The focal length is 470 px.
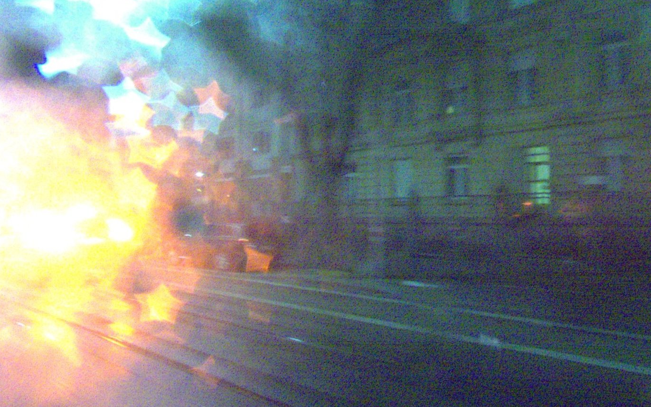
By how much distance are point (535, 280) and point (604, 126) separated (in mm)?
9195

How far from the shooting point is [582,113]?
16771 millimetres

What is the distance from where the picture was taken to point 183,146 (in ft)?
119

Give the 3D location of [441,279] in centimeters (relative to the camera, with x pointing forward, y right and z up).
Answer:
(1079, 268, -170)

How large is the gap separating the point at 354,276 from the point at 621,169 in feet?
38.3

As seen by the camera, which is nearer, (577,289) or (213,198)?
(577,289)

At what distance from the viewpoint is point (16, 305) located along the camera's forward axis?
8.49 meters

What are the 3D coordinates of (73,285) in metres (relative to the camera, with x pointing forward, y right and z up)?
(10.92, -5.60, -1.77)

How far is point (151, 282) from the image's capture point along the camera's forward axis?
1136cm

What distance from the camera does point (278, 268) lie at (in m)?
14.4

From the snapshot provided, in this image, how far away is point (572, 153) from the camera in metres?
17.1

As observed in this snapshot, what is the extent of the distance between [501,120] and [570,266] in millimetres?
9013

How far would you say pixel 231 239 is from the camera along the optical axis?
45.0 ft

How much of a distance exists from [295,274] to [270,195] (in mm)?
17870

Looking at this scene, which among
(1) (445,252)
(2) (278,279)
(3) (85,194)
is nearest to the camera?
(2) (278,279)

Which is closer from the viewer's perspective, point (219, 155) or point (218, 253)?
point (218, 253)

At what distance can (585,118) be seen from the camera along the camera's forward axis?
16.6 metres

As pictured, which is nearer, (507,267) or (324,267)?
(507,267)

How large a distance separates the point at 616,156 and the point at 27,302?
17853 mm

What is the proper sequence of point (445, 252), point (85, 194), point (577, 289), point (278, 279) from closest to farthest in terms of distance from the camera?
point (577, 289), point (278, 279), point (445, 252), point (85, 194)

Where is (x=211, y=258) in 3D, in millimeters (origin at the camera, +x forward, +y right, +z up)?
(14584, -3436, -1625)

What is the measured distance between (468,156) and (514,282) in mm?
10973

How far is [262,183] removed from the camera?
30313 millimetres
